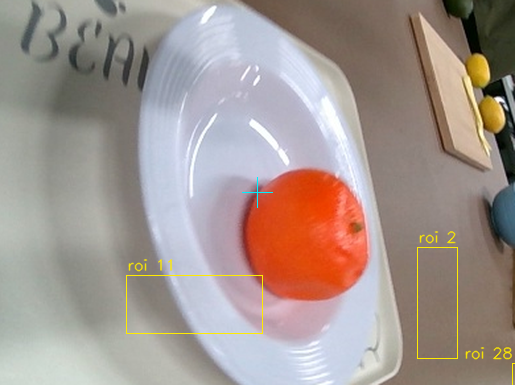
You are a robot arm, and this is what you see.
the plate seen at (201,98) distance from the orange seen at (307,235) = 10.0 cm.
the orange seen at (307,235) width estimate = 6.9 cm.
